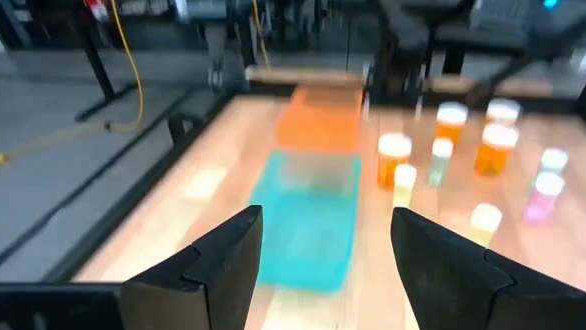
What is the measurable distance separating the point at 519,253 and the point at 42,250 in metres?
1.88

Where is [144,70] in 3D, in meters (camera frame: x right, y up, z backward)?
(-1.540, 0.981, -3.382)

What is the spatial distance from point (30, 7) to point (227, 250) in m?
2.77

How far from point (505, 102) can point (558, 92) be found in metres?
0.13

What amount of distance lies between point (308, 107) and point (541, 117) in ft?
1.54

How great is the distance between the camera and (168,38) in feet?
11.90

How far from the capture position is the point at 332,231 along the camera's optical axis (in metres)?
0.42

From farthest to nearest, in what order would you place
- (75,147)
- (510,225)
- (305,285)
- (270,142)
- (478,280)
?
1. (75,147)
2. (270,142)
3. (510,225)
4. (305,285)
5. (478,280)

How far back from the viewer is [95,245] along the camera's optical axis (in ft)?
1.37

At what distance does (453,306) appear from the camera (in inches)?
2.69

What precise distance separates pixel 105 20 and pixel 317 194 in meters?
2.23

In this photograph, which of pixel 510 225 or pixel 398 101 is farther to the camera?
pixel 398 101

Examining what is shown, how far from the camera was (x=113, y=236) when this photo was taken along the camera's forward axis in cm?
44.0

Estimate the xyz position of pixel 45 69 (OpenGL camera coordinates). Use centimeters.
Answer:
(-275.7, 106.5, -363.7)

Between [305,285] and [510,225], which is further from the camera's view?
[510,225]

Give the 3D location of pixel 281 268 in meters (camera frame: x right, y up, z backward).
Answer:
(-0.012, -0.107, -0.336)

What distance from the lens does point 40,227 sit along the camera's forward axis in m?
1.65

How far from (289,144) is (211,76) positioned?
2701mm

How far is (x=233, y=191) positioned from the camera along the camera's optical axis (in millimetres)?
504

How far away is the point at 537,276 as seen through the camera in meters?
0.06

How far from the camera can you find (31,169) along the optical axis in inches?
82.62

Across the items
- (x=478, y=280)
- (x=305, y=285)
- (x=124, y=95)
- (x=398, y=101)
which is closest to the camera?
(x=478, y=280)

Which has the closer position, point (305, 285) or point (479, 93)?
point (305, 285)
